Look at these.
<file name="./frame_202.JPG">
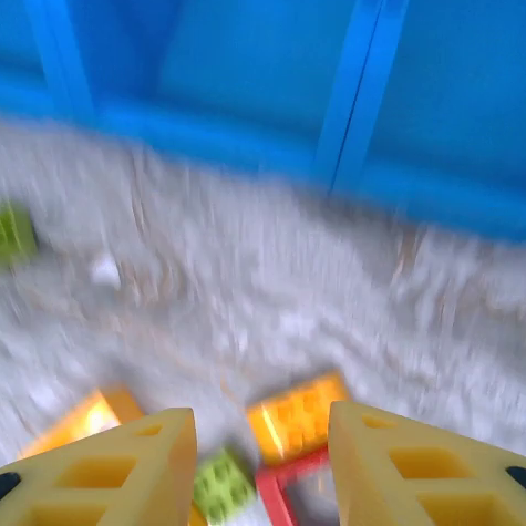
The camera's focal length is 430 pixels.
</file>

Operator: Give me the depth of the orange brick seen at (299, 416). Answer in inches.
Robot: approx. 9.8 inches
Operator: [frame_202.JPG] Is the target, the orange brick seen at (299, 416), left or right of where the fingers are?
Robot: right
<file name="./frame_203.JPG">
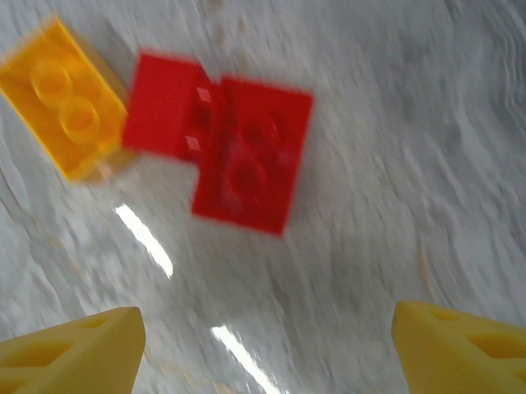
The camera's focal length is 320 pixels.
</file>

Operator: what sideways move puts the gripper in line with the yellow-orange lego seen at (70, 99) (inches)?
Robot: left by 2.7 inches
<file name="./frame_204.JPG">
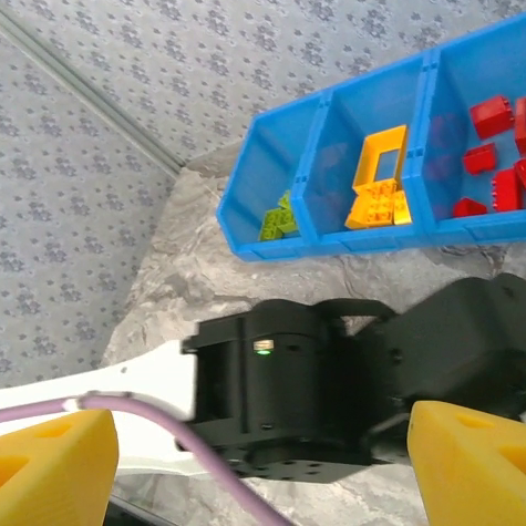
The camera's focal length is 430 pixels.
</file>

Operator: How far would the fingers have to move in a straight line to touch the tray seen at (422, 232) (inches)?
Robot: approx. 16.9 inches
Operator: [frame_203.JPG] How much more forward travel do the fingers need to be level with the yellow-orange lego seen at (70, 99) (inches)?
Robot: approx. 1.7 inches
